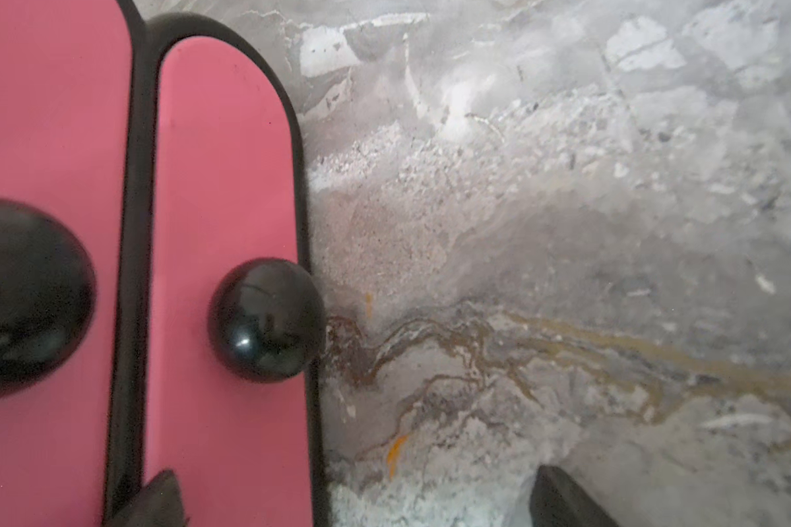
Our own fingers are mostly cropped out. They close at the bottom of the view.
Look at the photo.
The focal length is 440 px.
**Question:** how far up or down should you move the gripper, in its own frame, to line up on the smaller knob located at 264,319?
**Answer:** Up: 2.2 centimeters

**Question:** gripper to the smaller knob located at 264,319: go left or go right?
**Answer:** Left

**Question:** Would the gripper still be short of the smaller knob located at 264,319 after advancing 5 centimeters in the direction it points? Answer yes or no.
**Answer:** No

